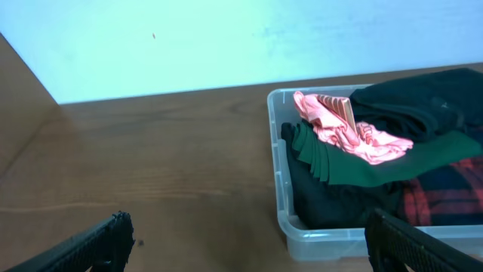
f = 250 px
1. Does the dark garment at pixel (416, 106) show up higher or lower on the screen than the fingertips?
higher
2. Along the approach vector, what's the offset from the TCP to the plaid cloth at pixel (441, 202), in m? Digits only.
0.153
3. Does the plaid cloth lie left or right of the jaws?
right
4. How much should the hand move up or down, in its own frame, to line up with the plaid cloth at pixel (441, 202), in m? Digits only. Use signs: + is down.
0.124
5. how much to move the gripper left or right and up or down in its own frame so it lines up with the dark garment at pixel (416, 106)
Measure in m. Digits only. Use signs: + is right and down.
(0.238, 0.038)
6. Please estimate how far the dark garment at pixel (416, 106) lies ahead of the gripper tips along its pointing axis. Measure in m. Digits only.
0.247
